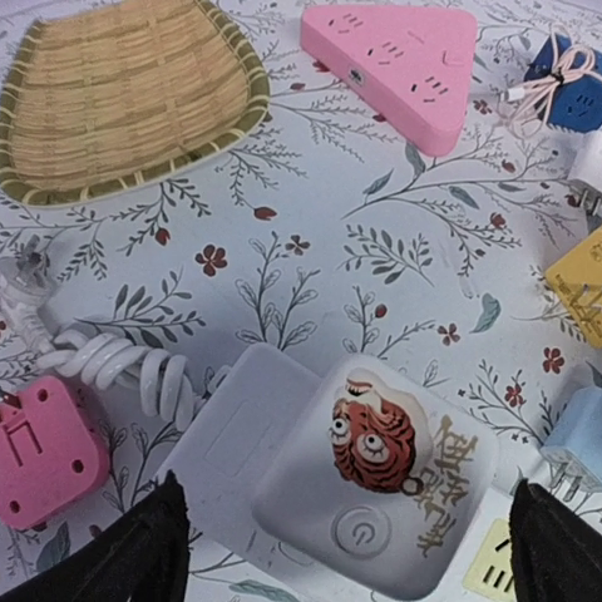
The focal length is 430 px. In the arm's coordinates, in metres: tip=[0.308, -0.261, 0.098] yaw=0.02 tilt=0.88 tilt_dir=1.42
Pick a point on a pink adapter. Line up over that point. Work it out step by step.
Pink adapter: pixel (39, 457)
Spot straight below the gripper: (346, 510)
Error right in the image ≈ -0.121 m
Error up in the image ≈ 0.003 m
Image right, in the arm's axes = (cos(yaw), sin(yaw)) = (cos(0.02), sin(0.02)) = (1.000, 0.020)
Image up, in the arm's axes = (-sin(yaw), cos(yaw)) = (-0.020, 1.000)
Move = error right × image right + error up × image up = -0.121 × (1.000, 0.020) + 0.003 × (-0.020, 1.000) = (-0.121, 0.001) m
Goal = tip + move = (0.308, -0.261) + (-0.121, 0.001) = (0.187, -0.260) m
Length of the move = √((-0.121)² + 0.001²) = 0.121 m
Lined up before the move (within 0.02 m)? 0.121 ≥ 0.02, so no
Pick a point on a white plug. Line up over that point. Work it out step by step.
White plug: pixel (601, 168)
Spot straight below the gripper: (346, 510)
Error right in the image ≈ 0.196 m
Error up in the image ≈ 0.198 m
Image right, in the arm's axes = (cos(yaw), sin(yaw)) = (cos(0.02), sin(0.02)) = (1.000, 0.020)
Image up, in the arm's axes = (-sin(yaw), cos(yaw)) = (-0.020, 1.000)
Move = error right × image right + error up × image up = 0.196 × (1.000, 0.020) + 0.198 × (-0.020, 1.000) = (0.192, 0.202) m
Goal = tip + move = (0.308, -0.261) + (0.192, 0.202) = (0.500, -0.059) m
Length of the move = √(0.192² + 0.202²) = 0.279 m
Lined up before the move (within 0.02 m)? 0.279 ≥ 0.02, so no
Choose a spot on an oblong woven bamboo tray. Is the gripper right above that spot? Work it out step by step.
Oblong woven bamboo tray: pixel (122, 93)
Spot straight below the gripper: (346, 510)
Error right in the image ≈ -0.137 m
Error up in the image ≈ 0.226 m
Image right, in the arm's axes = (cos(yaw), sin(yaw)) = (cos(0.02), sin(0.02)) = (1.000, 0.020)
Image up, in the arm's axes = (-sin(yaw), cos(yaw)) = (-0.020, 1.000)
Move = error right × image right + error up × image up = -0.137 × (1.000, 0.020) + 0.226 × (-0.020, 1.000) = (-0.142, 0.223) m
Goal = tip + move = (0.308, -0.261) + (-0.142, 0.223) = (0.166, -0.038) m
Length of the move = √((-0.142)² + 0.223²) = 0.264 m
Lined up (within 0.02 m)? 0.264 ≥ 0.02, so no
